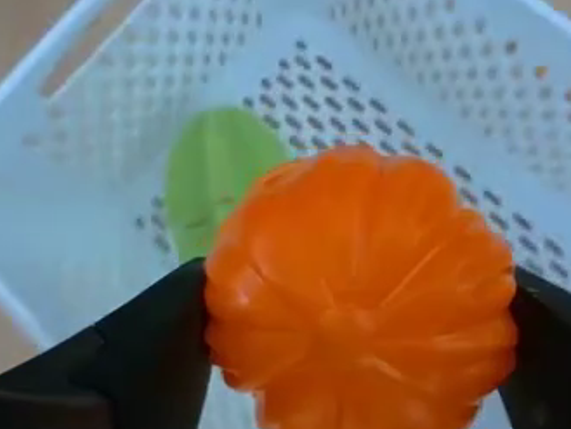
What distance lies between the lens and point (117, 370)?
2.58 inches

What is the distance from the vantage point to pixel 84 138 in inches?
7.32

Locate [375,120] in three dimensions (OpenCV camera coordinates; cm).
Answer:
(3.6, -3.8, 22.4)

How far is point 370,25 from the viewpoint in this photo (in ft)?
0.674

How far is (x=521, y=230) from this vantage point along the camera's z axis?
0.213 metres

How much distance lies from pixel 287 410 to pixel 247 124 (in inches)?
5.18

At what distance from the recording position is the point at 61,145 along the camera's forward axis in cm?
17.9

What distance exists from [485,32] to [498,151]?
61 mm

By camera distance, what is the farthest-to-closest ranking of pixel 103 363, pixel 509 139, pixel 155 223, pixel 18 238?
pixel 155 223 > pixel 509 139 > pixel 18 238 > pixel 103 363

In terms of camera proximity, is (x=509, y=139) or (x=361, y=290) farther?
(x=509, y=139)

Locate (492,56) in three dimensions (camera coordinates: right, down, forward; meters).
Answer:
(0.064, -0.049, 0.170)

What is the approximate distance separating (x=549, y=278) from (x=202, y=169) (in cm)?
13.4

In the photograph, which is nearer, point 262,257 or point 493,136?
point 262,257

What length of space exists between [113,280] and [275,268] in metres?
0.132

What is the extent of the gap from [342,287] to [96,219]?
162mm

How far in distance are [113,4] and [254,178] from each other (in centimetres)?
6.9

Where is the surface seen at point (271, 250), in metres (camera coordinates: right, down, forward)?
(-0.002, 0.005, 0.083)

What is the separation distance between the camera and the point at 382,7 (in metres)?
0.190

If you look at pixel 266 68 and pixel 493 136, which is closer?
pixel 493 136

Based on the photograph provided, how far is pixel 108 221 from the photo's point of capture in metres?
0.224

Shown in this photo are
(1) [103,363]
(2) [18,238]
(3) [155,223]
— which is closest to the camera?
(1) [103,363]

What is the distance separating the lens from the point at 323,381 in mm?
82

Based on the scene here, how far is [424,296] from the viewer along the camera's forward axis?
0.261ft
